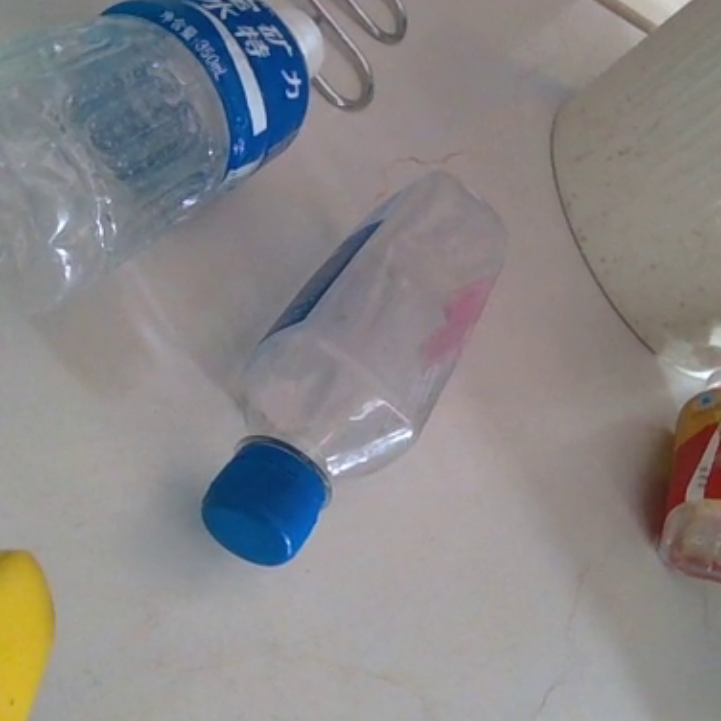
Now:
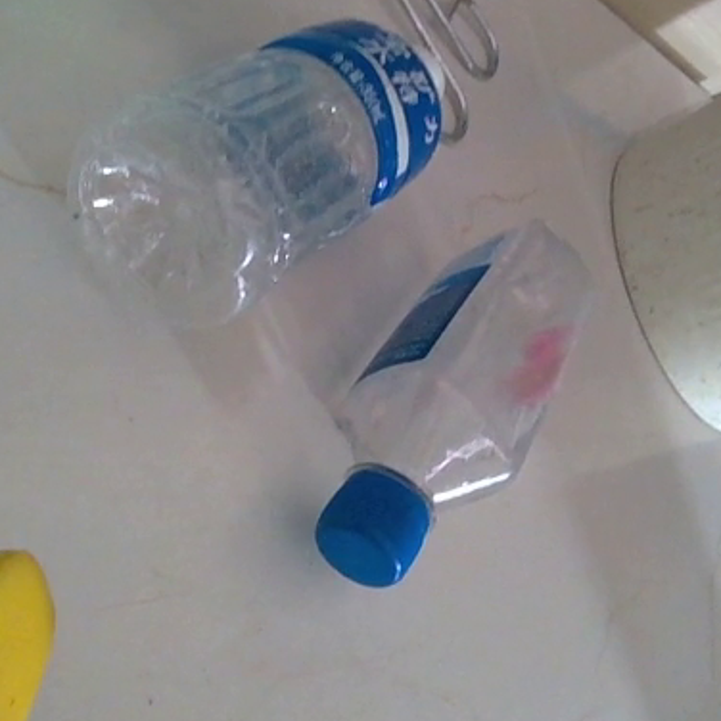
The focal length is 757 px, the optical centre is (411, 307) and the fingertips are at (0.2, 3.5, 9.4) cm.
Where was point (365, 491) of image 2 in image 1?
[249, 466]
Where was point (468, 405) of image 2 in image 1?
[356, 366]
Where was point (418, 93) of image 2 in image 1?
[270, 46]
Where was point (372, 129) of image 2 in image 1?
[214, 86]
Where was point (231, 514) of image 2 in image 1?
[111, 505]
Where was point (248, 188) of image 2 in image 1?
[47, 151]
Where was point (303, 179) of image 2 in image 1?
[126, 140]
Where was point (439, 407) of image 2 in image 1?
[324, 370]
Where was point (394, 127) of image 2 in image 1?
[239, 82]
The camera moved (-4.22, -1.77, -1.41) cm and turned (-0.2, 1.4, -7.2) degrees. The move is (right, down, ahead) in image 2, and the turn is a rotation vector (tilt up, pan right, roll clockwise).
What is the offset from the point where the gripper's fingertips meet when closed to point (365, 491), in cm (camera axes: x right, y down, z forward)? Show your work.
Same point in image 1: (249, 466)
Lens distortion: small
With the camera's turn undone = (249, 466) rotated by (0.2, -1.4, 7.2) degrees = (211, 441)
Parallax in x = 211 - 365 = -154 px
Pixels from centre = 211 - 411 = -200 px
Depth = (focal length * move right - pixels from centre * move ahead) / parallax = (757 * (-4.22) - (-200) * (-1.41)) / (-154) = (-3194.54 - 282) / (-154) = -3476.54 / (-154) = 22.6 cm
Right of the camera = (x - centre x) * depth / focal length = (365 - 411) * 22.6 / 757 = -1.4 cm
Down from the camera = (y - centre y) * depth / focal length = (491 - 307) * 22.6 / 757 = 5.5 cm
Offset = (right, down, depth) - fingertips = (-1.4, 5.5, 22.6) - (0.2, 3.5, 9.4) = (-1.6, 2.0, 13.2) cm
Between the fingers? no
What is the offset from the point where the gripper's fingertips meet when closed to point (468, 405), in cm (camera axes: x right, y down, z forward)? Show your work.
Same point in image 1: (356, 366)
Lens distortion: small
With the camera's turn undone = (356, 366) rotated by (0.2, -1.4, 7.2) degrees = (331, 355)
Parallax in x = 331 - 468 = -137 px
Pixels from centre = 331 - 411 = -80 px
Depth = (focal length * move right - pixels from centre * move ahead) / parallax = (757 * (-4.22) - (-80) * (-1.41)) / (-137) = (-3194.54 - 112.8) / (-137) = -3307.34 / (-137) = 24.1 cm
Right of the camera = (x - centre x) * depth / focal length = (468 - 411) * 24.1 / 757 = 1.8 cm
Down from the camera = (y - centre y) * depth / focal length = (405 - 307) * 24.1 / 757 = 3.1 cm
Offset = (right, down, depth) - fingertips = (1.8, 3.1, 24.1) - (0.2, 3.5, 9.4) = (1.6, -0.4, 14.7) cm
Between the fingers? no
